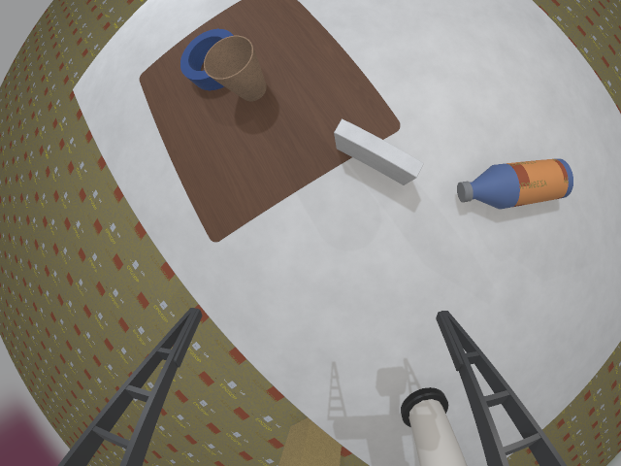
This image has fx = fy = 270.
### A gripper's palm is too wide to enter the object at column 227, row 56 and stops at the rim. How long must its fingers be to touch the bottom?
11.1 centimetres

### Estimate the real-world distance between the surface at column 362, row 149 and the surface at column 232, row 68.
25.4 centimetres

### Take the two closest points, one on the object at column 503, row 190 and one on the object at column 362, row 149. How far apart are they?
7.1 centimetres

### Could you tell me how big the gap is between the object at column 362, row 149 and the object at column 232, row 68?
14.5 centimetres

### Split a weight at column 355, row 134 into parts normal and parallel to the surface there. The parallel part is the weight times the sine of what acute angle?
0°

